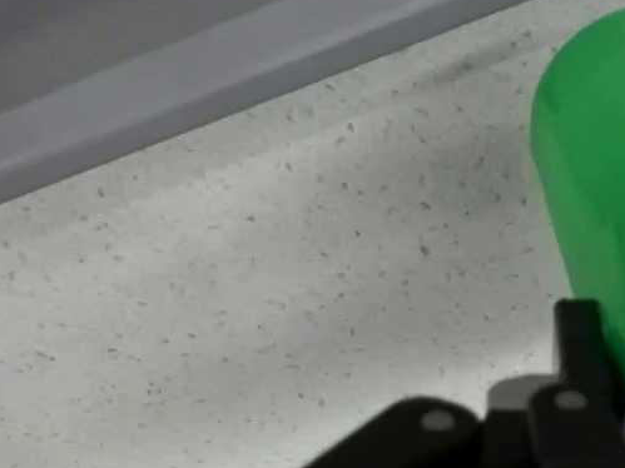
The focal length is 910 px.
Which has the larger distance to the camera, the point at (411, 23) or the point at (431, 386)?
point at (431, 386)

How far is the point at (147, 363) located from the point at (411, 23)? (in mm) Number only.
174

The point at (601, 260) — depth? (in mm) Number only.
154

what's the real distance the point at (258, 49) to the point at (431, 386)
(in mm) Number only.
164

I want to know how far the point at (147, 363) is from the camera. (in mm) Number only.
359

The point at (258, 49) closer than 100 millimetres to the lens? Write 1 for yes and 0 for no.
0

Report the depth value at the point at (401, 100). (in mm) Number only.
293

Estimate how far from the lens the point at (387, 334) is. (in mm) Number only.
351

